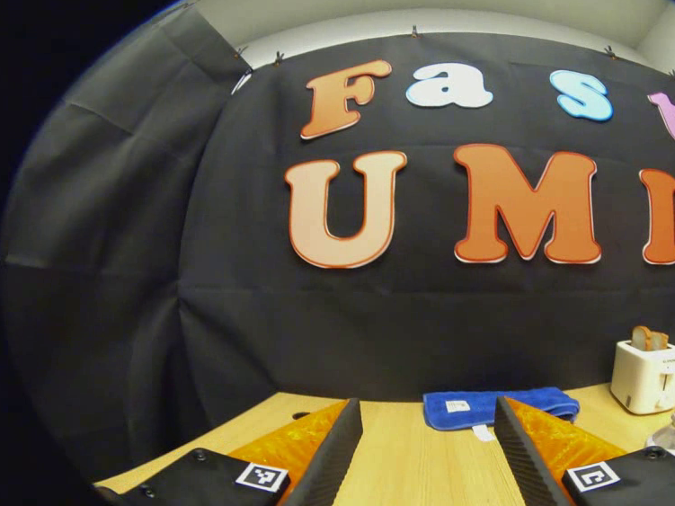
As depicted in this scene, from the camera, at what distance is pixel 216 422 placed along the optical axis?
26.32 inches

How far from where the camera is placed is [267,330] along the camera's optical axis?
708 mm

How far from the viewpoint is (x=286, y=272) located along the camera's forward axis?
71.0 centimetres

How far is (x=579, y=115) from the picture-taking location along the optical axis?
1.646 feet

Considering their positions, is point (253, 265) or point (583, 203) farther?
point (253, 265)

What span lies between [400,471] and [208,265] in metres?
0.682

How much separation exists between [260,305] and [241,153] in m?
0.486

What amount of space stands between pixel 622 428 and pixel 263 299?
0.875m

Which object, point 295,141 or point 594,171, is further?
point 295,141

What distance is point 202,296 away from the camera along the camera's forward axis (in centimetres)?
71.2

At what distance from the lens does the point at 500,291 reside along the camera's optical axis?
541mm

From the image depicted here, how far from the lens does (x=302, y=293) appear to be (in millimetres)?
696

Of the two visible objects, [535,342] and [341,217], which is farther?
[341,217]

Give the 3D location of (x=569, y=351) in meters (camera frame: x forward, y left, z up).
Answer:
(0.454, -0.509, -0.252)

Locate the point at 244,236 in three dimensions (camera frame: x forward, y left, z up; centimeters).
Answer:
(74.4, 25.3, 5.2)

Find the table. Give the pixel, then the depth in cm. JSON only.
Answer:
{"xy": [406, 483], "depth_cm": 29.2}

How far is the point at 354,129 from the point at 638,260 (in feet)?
2.634

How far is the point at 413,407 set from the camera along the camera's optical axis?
0.590 m
